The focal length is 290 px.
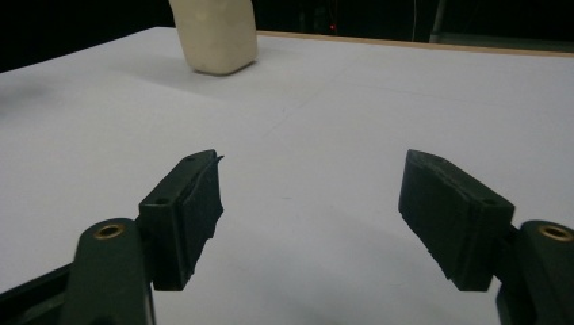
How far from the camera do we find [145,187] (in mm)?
212

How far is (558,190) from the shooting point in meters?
0.18

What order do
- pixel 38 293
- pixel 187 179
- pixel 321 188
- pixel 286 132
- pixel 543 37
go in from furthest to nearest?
pixel 543 37 → pixel 286 132 → pixel 321 188 → pixel 187 179 → pixel 38 293

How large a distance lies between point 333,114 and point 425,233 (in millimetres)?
194

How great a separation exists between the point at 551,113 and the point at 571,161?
2.68 inches

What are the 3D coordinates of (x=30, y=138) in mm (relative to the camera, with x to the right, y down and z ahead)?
(-249, -24, 284)

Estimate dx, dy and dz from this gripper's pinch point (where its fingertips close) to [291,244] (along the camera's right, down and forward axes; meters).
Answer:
(-0.006, 0.037, 0.051)

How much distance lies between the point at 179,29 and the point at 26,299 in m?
0.37

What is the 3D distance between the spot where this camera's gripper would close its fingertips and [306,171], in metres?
0.10

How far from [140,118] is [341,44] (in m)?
0.31

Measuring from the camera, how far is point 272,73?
1.204 feet

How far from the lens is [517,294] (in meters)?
0.06

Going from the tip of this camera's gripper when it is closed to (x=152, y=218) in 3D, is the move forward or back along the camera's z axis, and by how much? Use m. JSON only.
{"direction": "back", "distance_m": 0.042}

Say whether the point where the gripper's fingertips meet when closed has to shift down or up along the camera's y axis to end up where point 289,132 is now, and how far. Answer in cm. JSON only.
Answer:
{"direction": "up", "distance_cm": 3.5}

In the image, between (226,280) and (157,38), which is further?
(157,38)

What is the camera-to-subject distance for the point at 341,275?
0.483ft

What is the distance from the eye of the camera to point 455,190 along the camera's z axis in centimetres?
7.7

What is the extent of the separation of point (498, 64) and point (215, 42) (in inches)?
12.76

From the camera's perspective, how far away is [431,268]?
0.15 metres

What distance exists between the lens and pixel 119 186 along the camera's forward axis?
0.21 meters

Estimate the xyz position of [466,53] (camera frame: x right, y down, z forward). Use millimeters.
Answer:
(228, -139, 368)

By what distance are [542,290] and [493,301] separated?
0.325ft

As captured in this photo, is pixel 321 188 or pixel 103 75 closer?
pixel 321 188

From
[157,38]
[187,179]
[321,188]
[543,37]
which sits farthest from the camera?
[543,37]

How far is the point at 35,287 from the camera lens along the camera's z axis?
0.199ft

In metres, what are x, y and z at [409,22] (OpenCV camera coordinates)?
(0.637, -0.726, 1.503)
